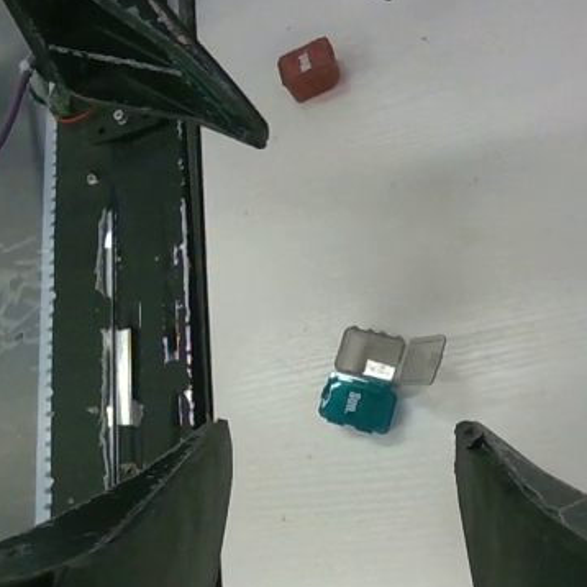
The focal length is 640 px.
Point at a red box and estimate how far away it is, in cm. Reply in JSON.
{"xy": [309, 71], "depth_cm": 43.1}
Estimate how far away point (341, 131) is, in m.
0.44
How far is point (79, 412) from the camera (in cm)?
44.5
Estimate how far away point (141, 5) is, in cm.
19.5
